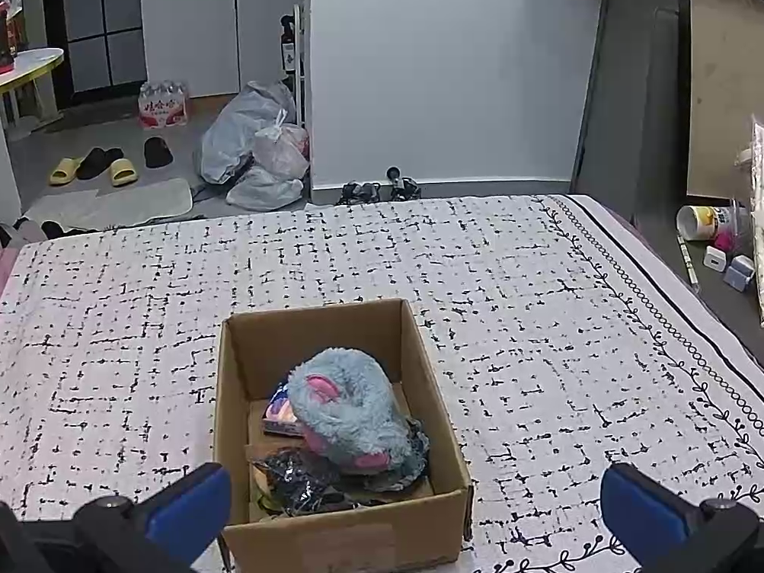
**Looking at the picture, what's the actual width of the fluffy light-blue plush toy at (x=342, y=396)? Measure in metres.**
0.068 metres.

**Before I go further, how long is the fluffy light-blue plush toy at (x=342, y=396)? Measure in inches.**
4.7 inches.

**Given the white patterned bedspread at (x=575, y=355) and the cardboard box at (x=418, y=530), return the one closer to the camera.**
The cardboard box.

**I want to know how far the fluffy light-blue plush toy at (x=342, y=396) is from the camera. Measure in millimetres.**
418 millimetres.

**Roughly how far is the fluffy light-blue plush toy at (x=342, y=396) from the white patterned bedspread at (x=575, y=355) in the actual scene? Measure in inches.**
11.7 inches.

